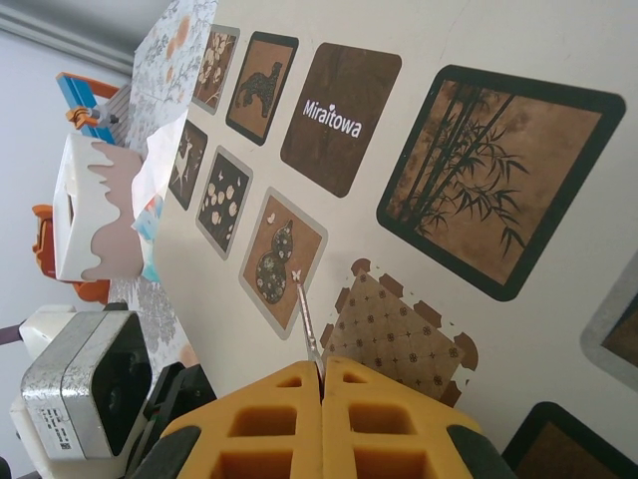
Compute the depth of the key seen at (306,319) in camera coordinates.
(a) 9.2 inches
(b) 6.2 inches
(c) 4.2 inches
(c)
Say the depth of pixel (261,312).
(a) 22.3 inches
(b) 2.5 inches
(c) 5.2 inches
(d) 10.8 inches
(c)
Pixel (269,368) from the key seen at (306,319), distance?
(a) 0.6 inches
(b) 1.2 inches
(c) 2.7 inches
(b)
